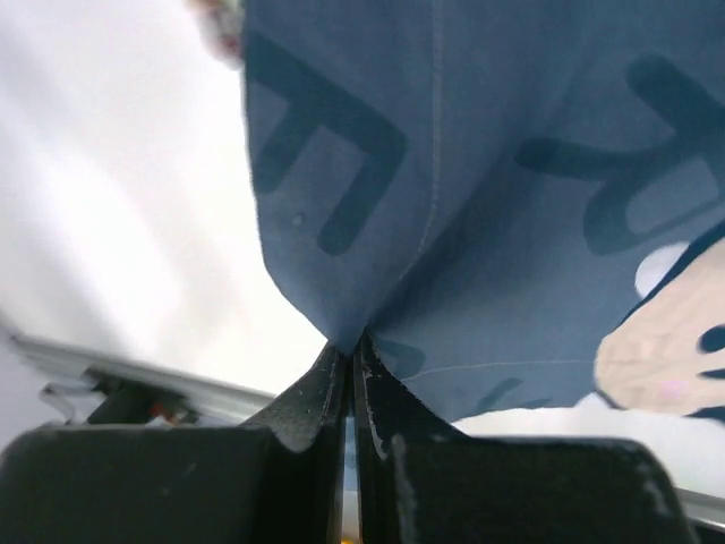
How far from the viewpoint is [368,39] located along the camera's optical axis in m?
0.172

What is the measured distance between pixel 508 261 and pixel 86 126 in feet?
0.934

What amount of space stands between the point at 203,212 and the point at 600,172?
0.783 feet

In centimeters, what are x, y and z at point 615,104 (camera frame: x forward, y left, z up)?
(16.1, -9.3, 6.3)

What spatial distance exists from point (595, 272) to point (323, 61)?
0.506 feet

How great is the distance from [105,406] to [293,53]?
537 mm

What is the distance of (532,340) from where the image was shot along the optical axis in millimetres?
242

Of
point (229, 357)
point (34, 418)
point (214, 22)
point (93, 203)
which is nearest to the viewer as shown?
point (214, 22)

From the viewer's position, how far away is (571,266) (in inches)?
8.20

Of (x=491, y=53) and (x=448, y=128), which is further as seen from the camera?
(x=448, y=128)

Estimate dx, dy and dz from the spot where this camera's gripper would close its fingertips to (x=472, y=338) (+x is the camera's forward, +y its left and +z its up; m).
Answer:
(0.091, -0.063, -0.014)

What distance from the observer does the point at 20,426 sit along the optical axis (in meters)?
0.749

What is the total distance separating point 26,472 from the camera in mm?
32

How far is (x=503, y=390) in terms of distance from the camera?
273 mm

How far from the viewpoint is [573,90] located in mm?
163

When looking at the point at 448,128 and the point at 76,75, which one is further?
the point at 76,75

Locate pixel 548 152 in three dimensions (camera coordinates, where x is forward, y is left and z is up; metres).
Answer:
(0.181, -0.076, 0.051)

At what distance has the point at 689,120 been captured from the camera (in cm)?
15.6

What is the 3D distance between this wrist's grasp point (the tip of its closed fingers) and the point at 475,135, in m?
0.098

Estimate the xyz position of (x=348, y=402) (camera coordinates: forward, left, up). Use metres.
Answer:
(0.086, 0.003, -0.025)

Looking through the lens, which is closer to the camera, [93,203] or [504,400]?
[504,400]

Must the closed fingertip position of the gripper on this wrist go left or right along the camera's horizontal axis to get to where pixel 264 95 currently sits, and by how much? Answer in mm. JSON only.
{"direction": "left", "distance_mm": 41}

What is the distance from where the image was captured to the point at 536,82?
0.539ft

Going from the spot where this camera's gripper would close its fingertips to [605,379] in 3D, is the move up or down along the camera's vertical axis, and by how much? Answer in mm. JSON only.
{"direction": "down", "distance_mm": 38}

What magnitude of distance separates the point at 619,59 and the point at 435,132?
69 mm

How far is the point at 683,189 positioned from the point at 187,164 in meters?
0.261

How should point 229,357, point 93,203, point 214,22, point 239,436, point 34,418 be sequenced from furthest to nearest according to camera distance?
point 34,418, point 229,357, point 93,203, point 214,22, point 239,436
